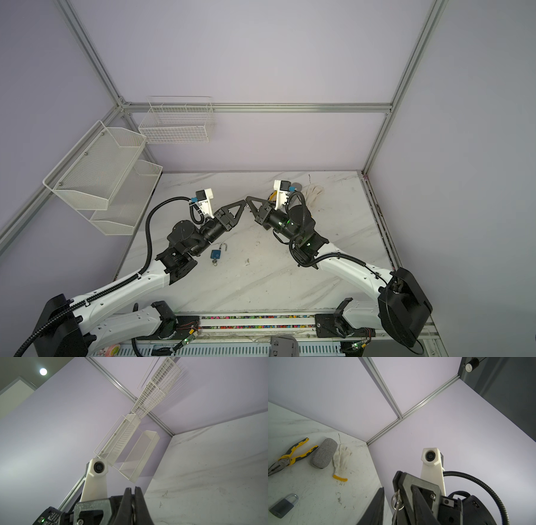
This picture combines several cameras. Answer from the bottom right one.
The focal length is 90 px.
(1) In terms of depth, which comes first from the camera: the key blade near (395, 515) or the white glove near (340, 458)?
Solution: the key blade
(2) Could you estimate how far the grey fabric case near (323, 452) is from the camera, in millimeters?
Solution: approx. 388 mm
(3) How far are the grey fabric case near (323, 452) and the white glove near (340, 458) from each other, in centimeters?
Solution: approx. 10.2 cm
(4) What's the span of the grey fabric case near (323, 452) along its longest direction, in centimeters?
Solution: approx. 14.7 cm
